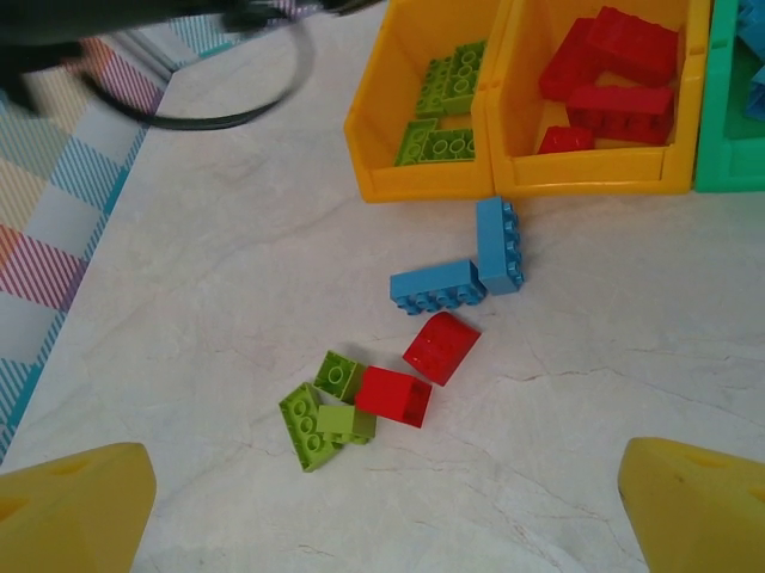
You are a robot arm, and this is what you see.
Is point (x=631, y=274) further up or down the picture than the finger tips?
Up.

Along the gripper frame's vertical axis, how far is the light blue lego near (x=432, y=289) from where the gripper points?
7.6 centimeters down.

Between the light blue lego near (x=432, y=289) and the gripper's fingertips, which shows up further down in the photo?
The gripper's fingertips.

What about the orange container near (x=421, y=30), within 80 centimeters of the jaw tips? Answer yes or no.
Yes.

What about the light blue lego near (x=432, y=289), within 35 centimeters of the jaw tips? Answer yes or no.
Yes.

